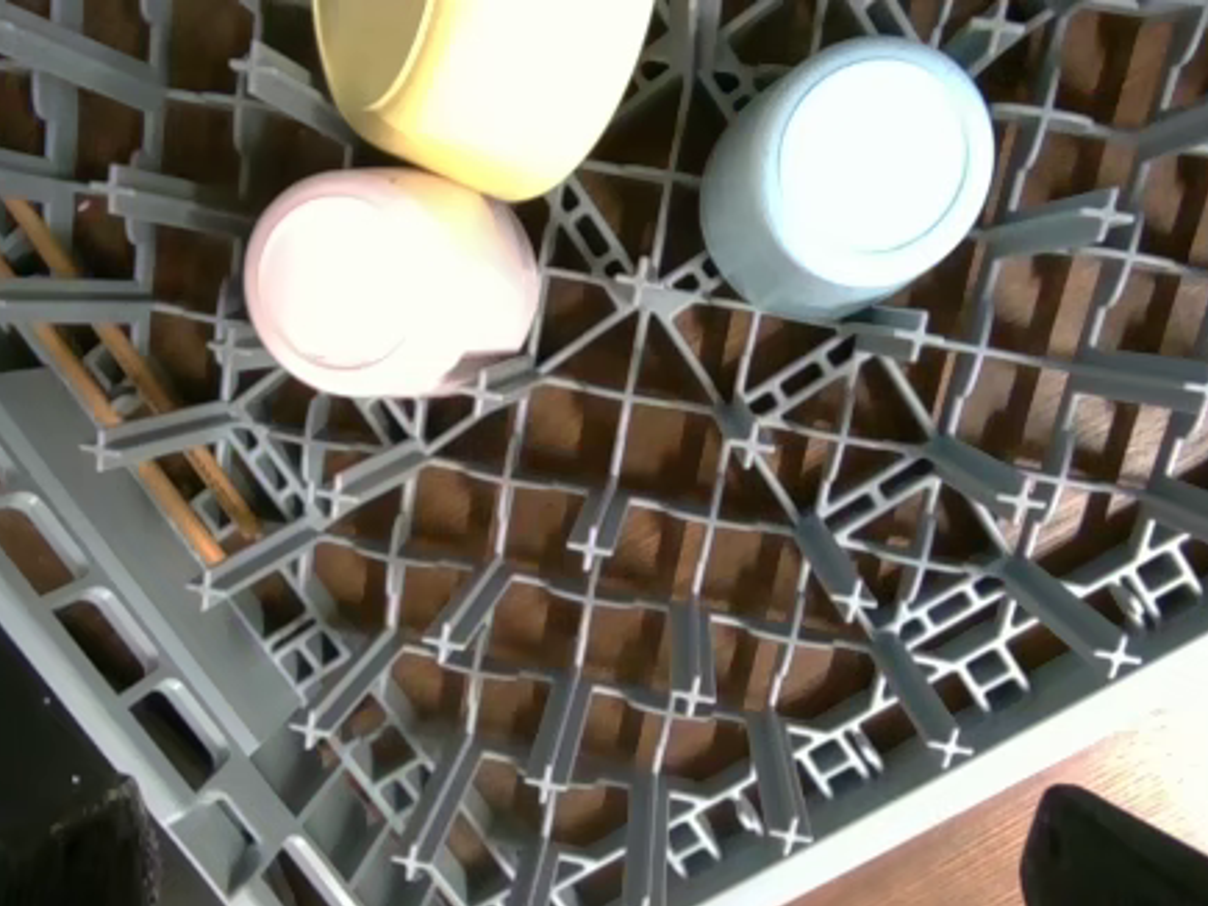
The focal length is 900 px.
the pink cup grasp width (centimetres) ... 5.8
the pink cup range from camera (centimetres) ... 23.1
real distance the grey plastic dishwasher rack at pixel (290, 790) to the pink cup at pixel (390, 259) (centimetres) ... 20.5
